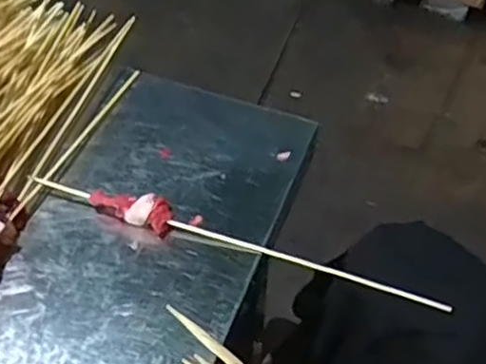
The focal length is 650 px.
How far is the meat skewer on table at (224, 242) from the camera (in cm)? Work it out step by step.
Edges: (33, 181), (452, 311)
Real size: about 29.1 cm
Apparent size = sqrt((452 - 33)^2 + (311 - 181)^2) = 439 px
Depth = focal length * real size / apparent size = 650 * 29.1 / 439 = 43.1 cm
